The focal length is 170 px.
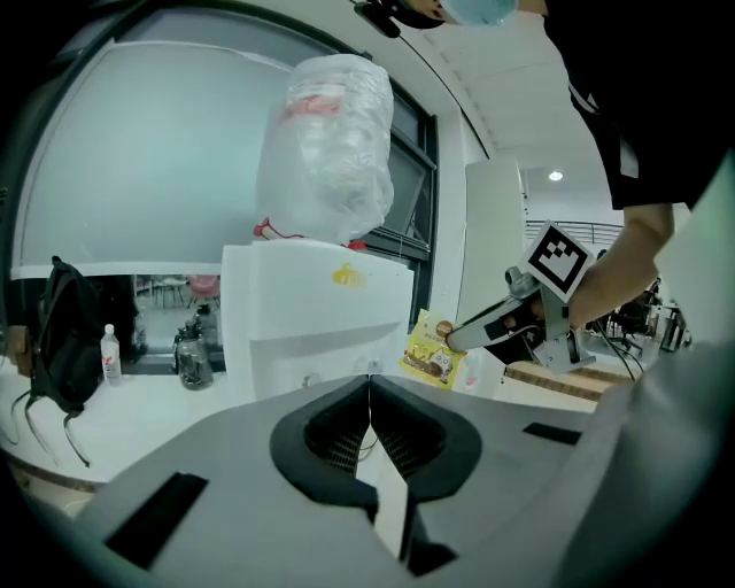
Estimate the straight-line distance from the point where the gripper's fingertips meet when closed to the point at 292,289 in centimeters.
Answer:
13.2

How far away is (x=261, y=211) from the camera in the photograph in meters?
0.262

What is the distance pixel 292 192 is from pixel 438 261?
1.417 meters

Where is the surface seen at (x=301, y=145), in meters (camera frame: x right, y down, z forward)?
(-0.090, -0.203, 0.185)

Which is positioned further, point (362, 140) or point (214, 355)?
point (214, 355)

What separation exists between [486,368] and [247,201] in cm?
174.9

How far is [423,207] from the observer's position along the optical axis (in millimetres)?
1457

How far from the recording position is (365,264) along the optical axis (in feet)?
0.803

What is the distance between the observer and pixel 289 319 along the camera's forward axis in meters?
0.187

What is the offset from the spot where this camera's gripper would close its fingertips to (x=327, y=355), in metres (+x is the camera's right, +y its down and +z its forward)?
(-0.073, 0.048, 0.159)

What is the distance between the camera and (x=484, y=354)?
3.401ft

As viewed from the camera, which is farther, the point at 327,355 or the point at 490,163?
the point at 490,163

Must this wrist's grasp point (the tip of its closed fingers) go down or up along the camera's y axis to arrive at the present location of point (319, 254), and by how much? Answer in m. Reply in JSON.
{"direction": "up", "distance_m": 0.100}

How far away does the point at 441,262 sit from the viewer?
140.5 centimetres

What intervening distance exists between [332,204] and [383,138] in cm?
20.2

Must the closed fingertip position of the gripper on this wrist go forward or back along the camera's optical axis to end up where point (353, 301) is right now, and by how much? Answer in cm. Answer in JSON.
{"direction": "forward", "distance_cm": 13.0}

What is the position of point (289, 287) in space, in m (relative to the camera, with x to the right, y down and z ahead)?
(-0.086, -0.006, 0.183)

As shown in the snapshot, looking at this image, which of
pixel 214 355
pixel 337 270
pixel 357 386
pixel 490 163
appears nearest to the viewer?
pixel 357 386

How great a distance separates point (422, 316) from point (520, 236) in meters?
1.281

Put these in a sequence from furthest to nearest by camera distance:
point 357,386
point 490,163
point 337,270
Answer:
point 490,163, point 337,270, point 357,386

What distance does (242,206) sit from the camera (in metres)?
0.627

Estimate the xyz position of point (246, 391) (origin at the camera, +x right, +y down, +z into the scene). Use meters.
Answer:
(-0.143, 0.116, 0.164)

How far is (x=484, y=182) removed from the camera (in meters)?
1.089

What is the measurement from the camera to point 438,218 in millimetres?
1423

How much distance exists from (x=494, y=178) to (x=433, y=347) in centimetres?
155.1

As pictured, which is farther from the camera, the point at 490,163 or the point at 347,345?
the point at 490,163

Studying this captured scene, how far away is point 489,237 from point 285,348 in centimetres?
143.9
